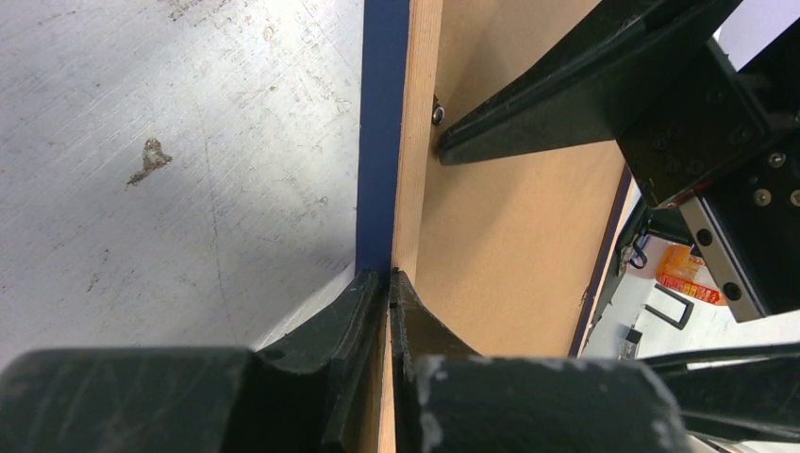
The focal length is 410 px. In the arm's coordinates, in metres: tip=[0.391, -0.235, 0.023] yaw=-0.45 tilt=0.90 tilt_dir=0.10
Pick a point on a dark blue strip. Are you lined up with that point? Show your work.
Dark blue strip: at (381, 63)
Where the gripper would land, going straight down: (355, 262)
Error right in the picture ~ 0.006 m
Error up in the picture ~ 0.072 m
Picture right, in the arm's axes = (cos(yaw), sin(yaw)) = (cos(-0.45), sin(-0.45)) = (0.900, -0.435)
Picture up, in the arm's axes = (-sin(yaw), cos(yaw)) = (0.435, 0.900)
Move = error right * picture right + error up * picture up = 0.006 * (0.900, -0.435) + 0.072 * (0.435, 0.900) = (0.037, 0.062) m
New position = tip + move = (0.391, -0.235) + (0.037, 0.062) = (0.428, -0.173) m
Distance to move = sqrt(0.037**2 + 0.062**2) = 0.072 m
Lined up (within 0.02 m)? 0.072 >= 0.02, so no
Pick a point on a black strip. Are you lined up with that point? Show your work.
Black strip: at (609, 236)
Where the gripper would land, going straight down: (355, 262)
Error right in the picture ~ 0.325 m
Error up in the picture ~ -0.105 m, after correcting for the viewing angle (in raw pixels, the point is above the landing spot)
Picture right, in the arm's axes = (cos(yaw), sin(yaw)) = (cos(-0.45), sin(-0.45)) = (0.900, -0.435)
Picture up, in the arm's axes = (-sin(yaw), cos(yaw)) = (0.435, 0.900)
Move = error right * picture right + error up * picture up = 0.325 * (0.900, -0.435) + (-0.105) * (0.435, 0.900) = (0.247, -0.236) m
New position = tip + move = (0.391, -0.235) + (0.247, -0.236) = (0.638, -0.471) m
Distance to move = sqrt(0.247**2 + (-0.236)**2) = 0.342 m
Lined up (within 0.02 m)? 0.342 >= 0.02, so no
